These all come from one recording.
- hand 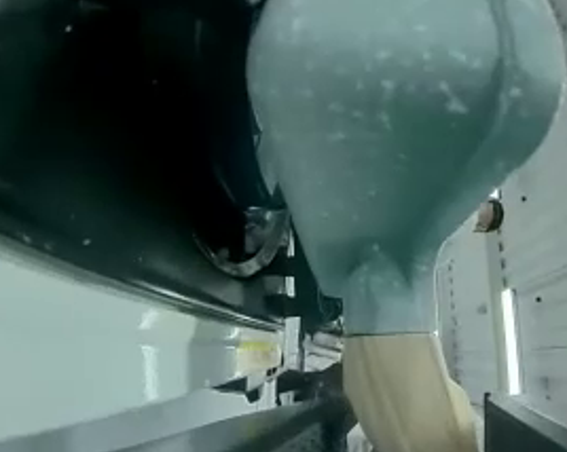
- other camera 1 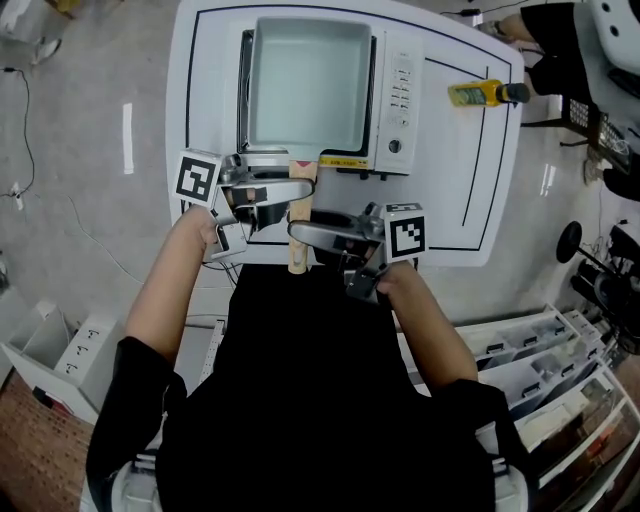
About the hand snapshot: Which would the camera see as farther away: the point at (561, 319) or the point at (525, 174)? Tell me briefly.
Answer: The point at (525, 174) lies farther out.
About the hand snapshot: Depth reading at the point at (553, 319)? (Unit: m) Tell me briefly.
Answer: Around 2.07 meters.
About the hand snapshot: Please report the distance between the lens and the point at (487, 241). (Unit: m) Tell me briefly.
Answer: It's roughly 3.27 meters from the lens.
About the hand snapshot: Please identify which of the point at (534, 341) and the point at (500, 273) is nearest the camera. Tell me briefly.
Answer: It's the point at (534, 341).
